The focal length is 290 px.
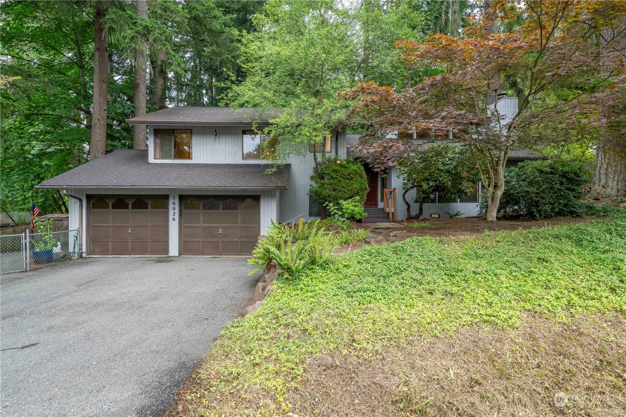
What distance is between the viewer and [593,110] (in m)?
5.74

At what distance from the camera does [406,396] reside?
2.37 meters

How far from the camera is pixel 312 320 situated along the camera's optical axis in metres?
3.46

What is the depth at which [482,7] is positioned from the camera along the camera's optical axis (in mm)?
16141

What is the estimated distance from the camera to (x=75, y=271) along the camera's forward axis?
305 inches

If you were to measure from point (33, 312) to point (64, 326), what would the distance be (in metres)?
1.22

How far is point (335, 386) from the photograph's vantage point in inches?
98.6

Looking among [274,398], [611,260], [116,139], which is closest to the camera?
[274,398]

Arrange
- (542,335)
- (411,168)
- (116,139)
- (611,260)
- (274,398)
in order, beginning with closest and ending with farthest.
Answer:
(274,398)
(542,335)
(611,260)
(411,168)
(116,139)

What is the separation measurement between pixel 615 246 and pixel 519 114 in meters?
3.27

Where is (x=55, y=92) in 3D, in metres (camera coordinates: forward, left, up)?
(10.92, 9.71, 4.37)

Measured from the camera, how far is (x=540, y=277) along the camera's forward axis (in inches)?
159

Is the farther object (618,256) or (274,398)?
(618,256)

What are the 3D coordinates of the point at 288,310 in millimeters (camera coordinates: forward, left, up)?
(3771, 322, -1331)

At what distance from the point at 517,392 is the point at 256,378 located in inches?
86.6

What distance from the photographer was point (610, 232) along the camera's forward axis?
5.54 metres

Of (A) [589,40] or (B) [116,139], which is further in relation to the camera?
(B) [116,139]

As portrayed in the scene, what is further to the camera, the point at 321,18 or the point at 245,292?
the point at 321,18

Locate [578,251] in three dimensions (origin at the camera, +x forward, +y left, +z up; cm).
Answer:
(482, -442, -71)

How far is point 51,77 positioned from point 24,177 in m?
4.79

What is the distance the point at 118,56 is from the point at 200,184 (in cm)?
1149

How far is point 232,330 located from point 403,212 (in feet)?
32.7

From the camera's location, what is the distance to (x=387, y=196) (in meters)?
11.6
